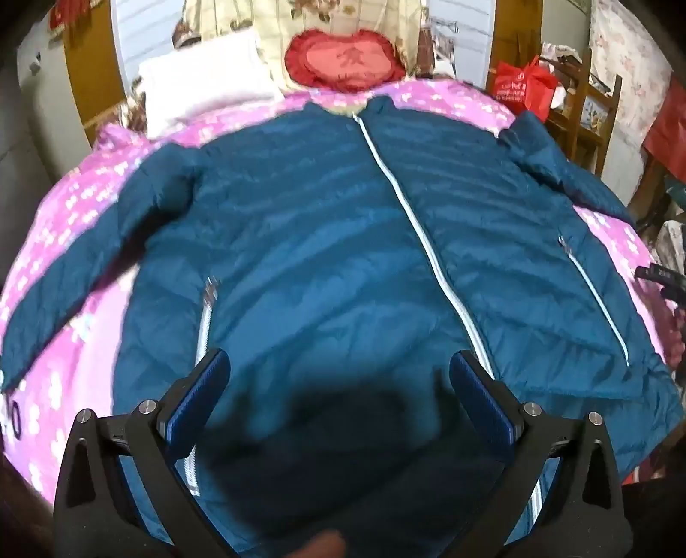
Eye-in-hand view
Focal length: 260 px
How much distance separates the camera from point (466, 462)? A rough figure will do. 4 inches
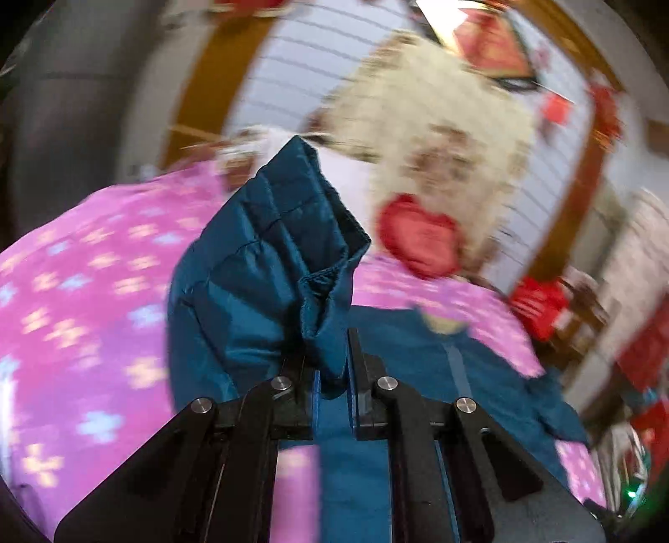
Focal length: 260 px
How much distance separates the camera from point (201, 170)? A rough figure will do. 26 inches
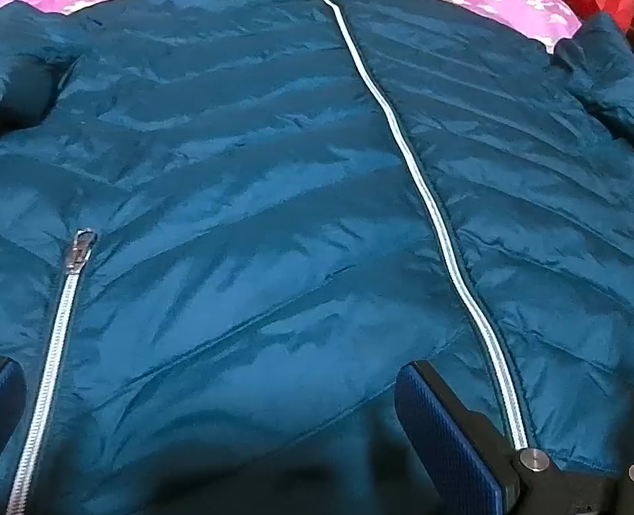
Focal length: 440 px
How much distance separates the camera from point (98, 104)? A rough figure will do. 10 inches
